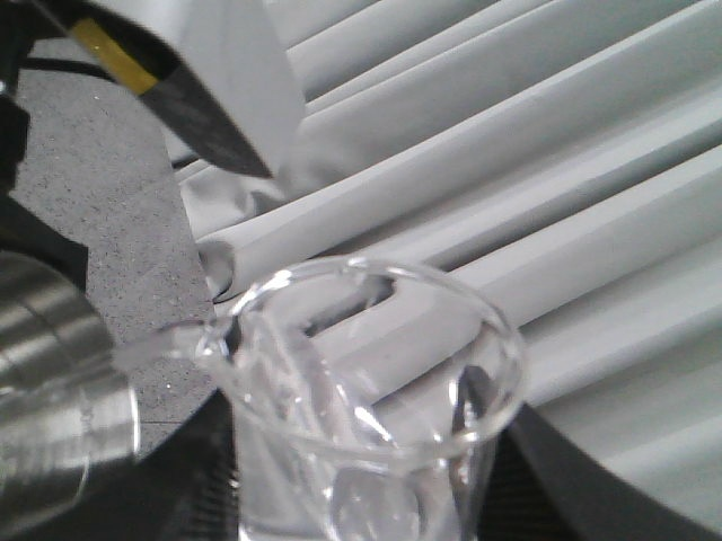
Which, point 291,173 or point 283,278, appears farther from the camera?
point 291,173

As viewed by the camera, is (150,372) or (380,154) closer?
(150,372)

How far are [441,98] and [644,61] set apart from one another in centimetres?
22.8

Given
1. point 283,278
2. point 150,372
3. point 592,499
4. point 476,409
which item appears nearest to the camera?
point 592,499

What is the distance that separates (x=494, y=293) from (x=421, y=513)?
51.4cm

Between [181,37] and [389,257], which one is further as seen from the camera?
[389,257]

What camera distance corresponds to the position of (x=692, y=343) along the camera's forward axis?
0.539m

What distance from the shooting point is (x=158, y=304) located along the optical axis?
22.67 inches

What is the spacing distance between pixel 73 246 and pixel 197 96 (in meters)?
0.105

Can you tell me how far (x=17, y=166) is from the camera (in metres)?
0.118

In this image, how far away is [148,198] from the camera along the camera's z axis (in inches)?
25.98

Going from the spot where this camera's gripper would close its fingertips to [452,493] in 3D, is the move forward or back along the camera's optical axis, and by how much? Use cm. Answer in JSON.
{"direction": "back", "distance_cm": 3.3}

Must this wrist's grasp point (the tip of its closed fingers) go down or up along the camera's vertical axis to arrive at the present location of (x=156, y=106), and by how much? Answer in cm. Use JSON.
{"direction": "up", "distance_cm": 6.1}

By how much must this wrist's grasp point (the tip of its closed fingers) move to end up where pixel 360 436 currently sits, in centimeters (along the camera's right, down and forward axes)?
(-0.2, 0.8, 0.5)

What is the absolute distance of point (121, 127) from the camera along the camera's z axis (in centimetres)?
67.9

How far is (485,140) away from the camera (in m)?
0.624

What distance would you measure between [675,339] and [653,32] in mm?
300

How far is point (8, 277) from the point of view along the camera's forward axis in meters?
0.151

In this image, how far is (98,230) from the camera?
0.535 m

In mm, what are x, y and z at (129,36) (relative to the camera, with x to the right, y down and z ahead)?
(-38, -36, 90)

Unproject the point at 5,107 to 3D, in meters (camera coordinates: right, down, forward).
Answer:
(-0.071, -0.030, 0.110)

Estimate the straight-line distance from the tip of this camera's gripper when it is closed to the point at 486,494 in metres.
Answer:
0.030

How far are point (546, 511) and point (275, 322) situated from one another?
0.088 m

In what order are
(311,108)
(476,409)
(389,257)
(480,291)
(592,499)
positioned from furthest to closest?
(311,108) → (389,257) → (480,291) → (476,409) → (592,499)

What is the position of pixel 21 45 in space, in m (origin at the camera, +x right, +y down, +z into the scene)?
(-0.079, -0.049, 0.129)

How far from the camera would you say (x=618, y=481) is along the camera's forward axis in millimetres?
75

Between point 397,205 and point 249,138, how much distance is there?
572 millimetres
